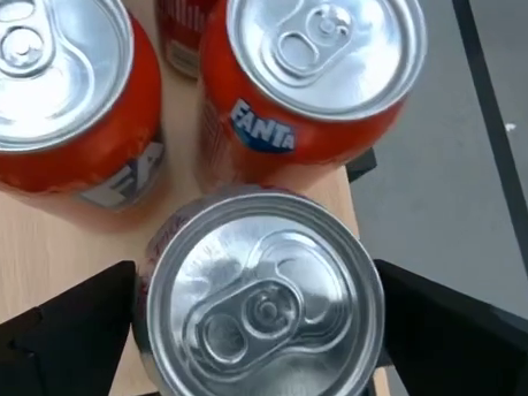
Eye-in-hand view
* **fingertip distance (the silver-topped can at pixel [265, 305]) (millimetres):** 26
